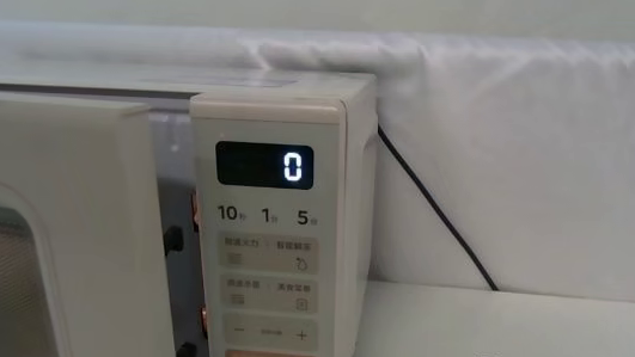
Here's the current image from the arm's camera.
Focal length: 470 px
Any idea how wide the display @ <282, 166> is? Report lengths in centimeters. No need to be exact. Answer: Close to 2 centimeters.
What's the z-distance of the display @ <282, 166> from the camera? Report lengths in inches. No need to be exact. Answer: About 10 inches from the camera.
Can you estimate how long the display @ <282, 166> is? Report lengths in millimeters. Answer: I'd say 53 millimeters.
